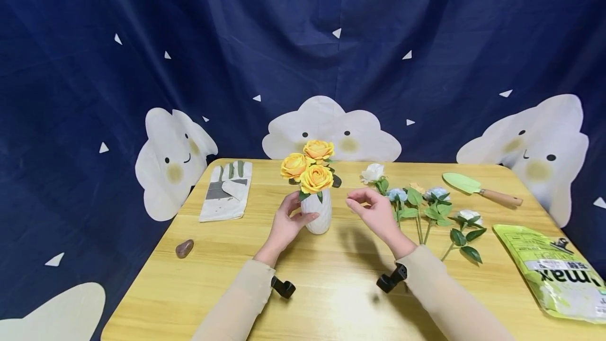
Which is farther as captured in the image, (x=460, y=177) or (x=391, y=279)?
(x=460, y=177)

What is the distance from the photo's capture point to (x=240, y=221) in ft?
1.998

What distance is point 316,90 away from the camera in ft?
1.963

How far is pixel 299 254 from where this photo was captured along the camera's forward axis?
0.536m

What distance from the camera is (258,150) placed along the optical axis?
78.1 cm

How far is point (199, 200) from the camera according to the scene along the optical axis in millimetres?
674

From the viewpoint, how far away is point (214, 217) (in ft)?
2.065

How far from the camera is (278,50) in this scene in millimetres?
531

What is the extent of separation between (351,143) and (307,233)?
13.63 inches

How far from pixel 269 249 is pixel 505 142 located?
0.734 m

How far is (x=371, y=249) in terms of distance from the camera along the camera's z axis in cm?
53.2

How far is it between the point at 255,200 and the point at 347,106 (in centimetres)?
39.8

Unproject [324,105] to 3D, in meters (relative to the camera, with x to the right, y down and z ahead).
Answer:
(0.055, -0.205, 0.627)

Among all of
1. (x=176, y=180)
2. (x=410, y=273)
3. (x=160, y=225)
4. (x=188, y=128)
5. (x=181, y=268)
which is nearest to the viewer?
(x=410, y=273)

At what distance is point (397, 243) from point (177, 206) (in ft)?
1.964

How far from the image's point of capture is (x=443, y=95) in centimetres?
57.4

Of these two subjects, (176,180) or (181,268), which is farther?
(176,180)

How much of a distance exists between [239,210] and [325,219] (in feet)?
0.870

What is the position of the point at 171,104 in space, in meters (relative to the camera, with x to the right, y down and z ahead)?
(-0.399, -0.216, 0.661)

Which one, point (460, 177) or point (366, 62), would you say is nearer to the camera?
point (366, 62)

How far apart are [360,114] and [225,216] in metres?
0.505

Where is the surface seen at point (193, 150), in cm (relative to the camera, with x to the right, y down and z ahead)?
(-37.3, -7.3, 74.0)

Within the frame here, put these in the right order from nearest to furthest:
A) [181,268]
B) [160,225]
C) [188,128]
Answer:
[181,268], [160,225], [188,128]
